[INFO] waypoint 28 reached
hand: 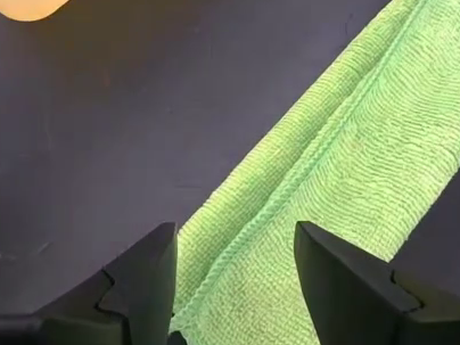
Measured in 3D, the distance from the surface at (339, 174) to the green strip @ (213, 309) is 0.085 m.
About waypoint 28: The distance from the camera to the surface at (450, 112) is 0.189 m.
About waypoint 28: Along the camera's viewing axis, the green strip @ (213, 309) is 0.159 m out.
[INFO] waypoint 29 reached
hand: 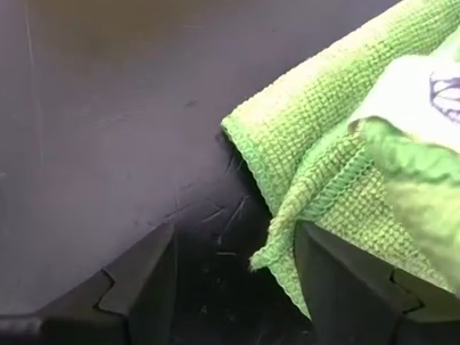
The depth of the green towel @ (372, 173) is 0.117 m.
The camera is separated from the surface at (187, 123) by 0.129 m.
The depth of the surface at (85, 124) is 0.124 m.
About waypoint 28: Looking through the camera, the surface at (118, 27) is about 0.192 m away.
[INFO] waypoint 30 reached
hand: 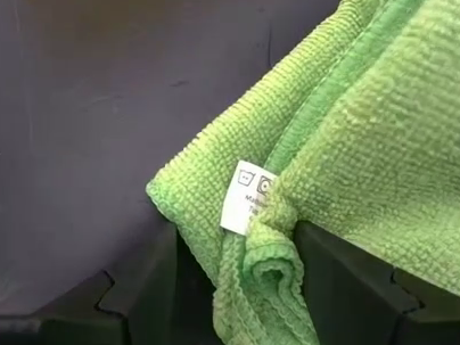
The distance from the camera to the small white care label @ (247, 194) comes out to 0.109 m.
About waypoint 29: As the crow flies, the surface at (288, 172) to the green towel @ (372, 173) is 0.026 m.
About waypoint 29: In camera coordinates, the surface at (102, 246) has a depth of 0.117 m.
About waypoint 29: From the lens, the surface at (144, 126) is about 0.127 m away.
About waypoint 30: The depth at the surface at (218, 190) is 0.109 m.
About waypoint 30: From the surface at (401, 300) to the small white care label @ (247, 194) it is 0.053 m.
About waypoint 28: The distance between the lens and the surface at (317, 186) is 0.175 m.
